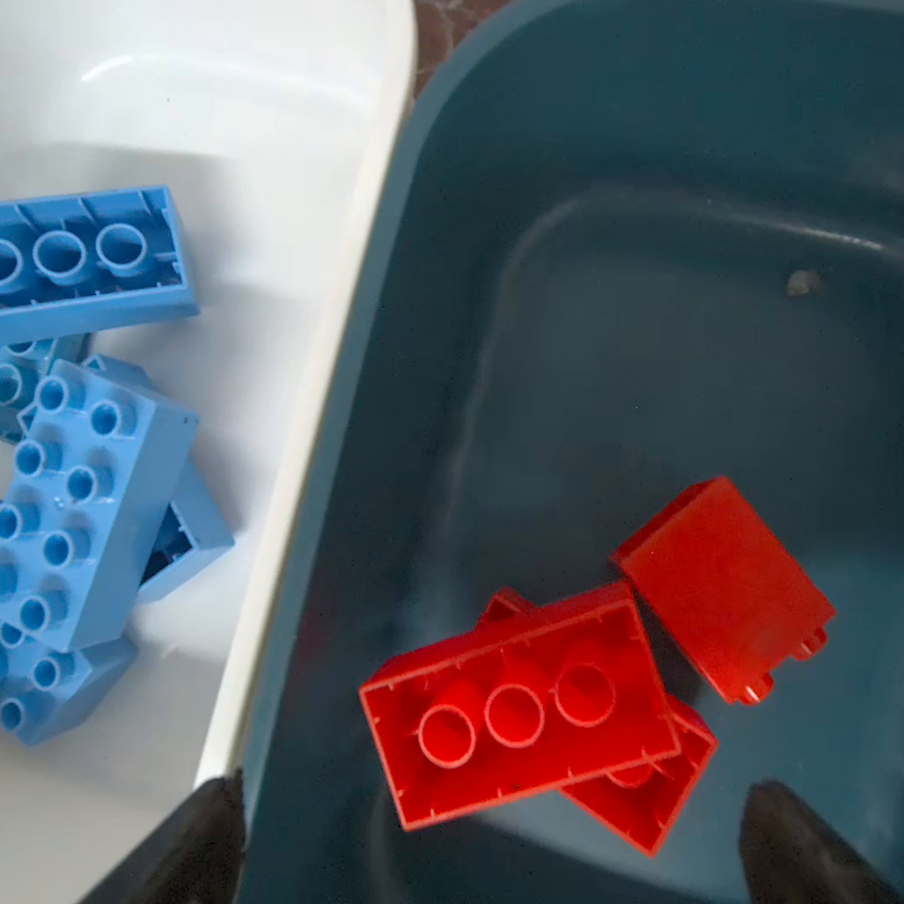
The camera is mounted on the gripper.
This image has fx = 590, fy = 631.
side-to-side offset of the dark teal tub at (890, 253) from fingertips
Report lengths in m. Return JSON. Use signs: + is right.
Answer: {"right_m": 0.108}
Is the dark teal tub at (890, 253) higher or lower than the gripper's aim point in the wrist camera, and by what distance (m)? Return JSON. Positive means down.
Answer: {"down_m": -0.065}
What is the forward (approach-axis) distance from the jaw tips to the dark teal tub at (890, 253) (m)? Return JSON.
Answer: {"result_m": 0.106}
